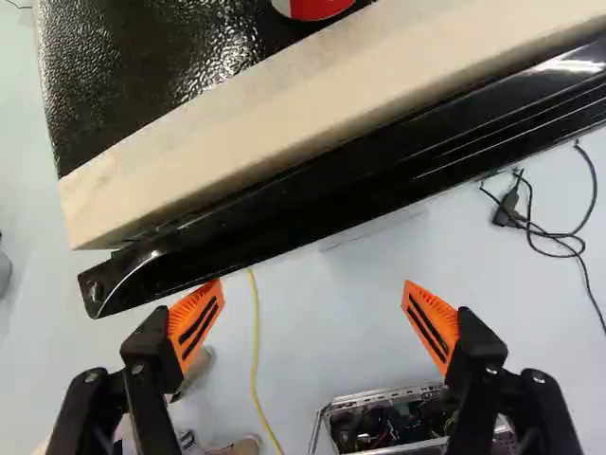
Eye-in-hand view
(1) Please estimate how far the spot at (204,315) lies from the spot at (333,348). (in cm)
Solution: 86 cm.
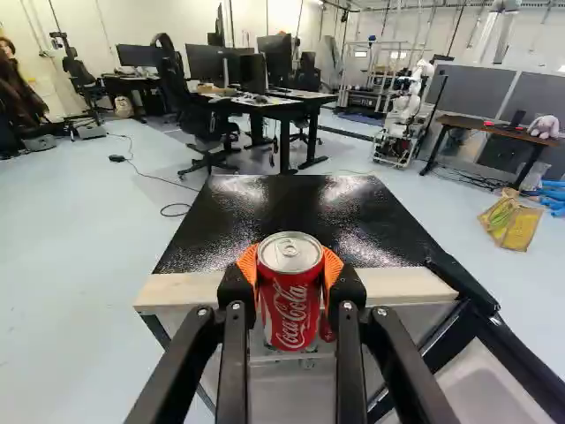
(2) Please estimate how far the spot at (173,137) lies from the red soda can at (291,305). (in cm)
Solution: 407 cm.
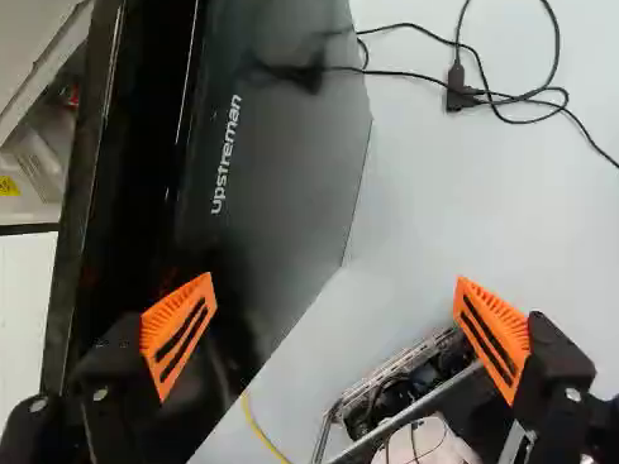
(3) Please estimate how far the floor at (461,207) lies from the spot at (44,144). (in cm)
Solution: 90 cm.
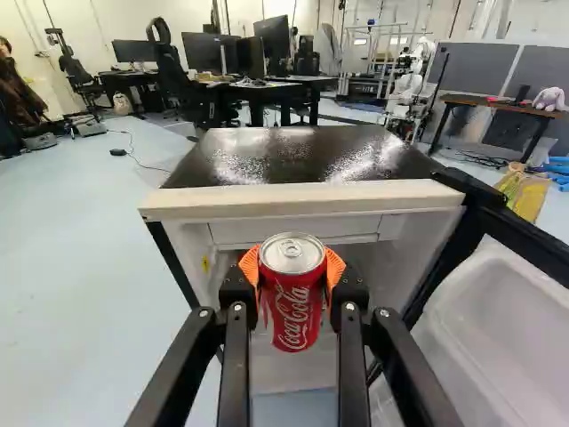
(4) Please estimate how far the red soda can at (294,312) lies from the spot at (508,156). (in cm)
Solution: 366 cm.
